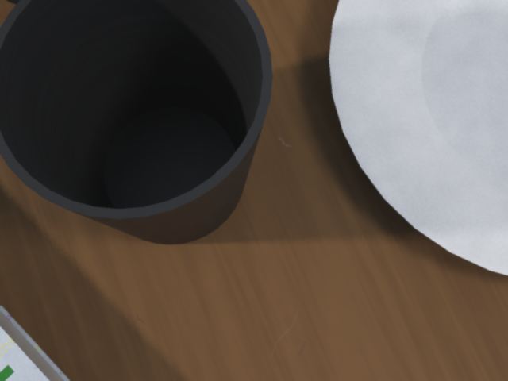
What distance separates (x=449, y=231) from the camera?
0.316 m

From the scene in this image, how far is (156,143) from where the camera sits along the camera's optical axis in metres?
0.346

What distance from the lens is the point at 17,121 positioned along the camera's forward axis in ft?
0.873

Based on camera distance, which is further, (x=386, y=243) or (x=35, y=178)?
(x=386, y=243)

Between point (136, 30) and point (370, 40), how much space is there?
101 millimetres

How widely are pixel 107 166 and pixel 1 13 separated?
9.0cm

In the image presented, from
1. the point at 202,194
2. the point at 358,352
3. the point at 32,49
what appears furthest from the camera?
the point at 358,352

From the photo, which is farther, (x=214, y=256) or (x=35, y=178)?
(x=214, y=256)

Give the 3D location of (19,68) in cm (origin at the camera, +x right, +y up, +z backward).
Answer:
(-7.6, 3.9, -26.8)

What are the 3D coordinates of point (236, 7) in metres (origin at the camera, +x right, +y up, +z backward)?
(-0.006, 0.057, -0.259)

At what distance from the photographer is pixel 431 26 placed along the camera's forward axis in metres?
0.355

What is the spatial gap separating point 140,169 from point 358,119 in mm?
92

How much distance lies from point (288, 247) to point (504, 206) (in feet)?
0.286

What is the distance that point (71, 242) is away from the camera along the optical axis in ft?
1.117

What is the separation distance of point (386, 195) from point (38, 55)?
13.9 cm

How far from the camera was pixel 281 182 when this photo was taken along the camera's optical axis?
34.4 cm

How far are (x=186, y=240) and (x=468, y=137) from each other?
12.3 centimetres

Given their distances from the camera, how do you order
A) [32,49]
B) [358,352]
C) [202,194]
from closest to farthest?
[202,194]
[32,49]
[358,352]

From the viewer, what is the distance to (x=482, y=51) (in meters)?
0.351

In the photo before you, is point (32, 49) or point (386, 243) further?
point (386, 243)

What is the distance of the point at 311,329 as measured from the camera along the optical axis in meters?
0.327

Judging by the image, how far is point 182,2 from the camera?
0.280m

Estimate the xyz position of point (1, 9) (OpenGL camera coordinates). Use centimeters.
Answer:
(-11.3, 8.1, -37.1)
